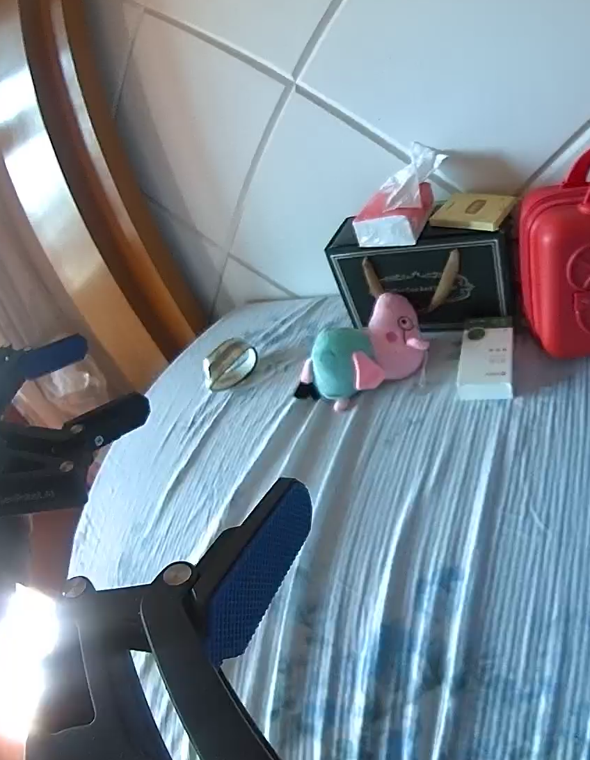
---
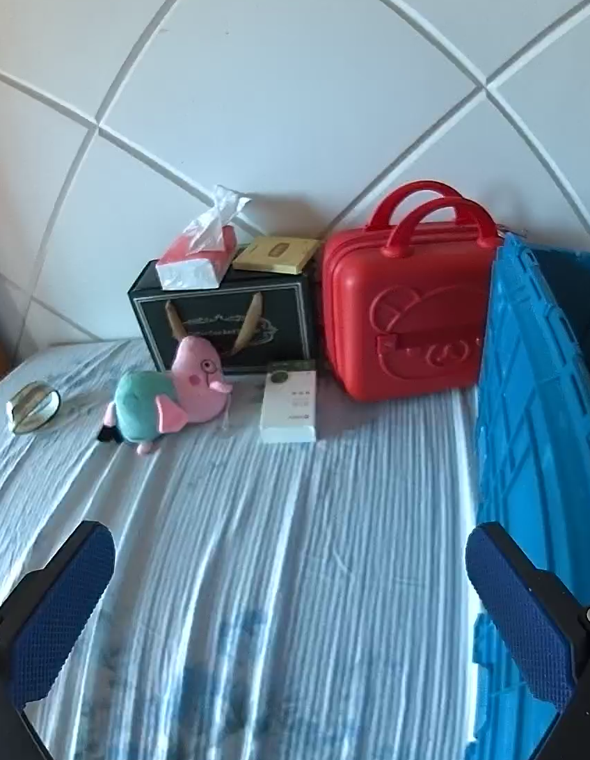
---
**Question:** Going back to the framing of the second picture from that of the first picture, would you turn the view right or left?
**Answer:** Right

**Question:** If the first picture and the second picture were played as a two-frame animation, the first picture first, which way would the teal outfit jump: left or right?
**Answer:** Left

